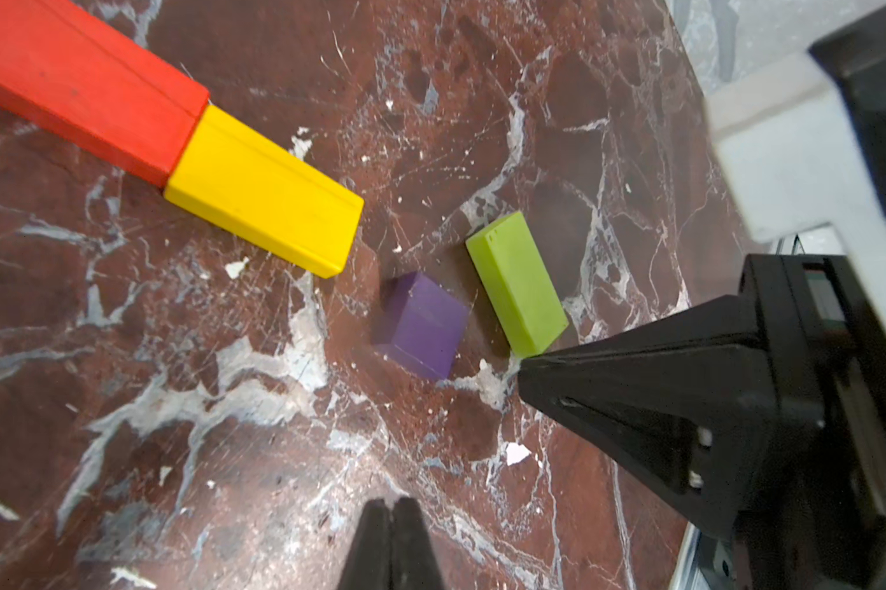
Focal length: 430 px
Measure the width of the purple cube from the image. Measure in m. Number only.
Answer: 0.032
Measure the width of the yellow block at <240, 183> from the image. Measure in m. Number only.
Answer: 0.031
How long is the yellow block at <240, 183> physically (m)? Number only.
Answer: 0.059
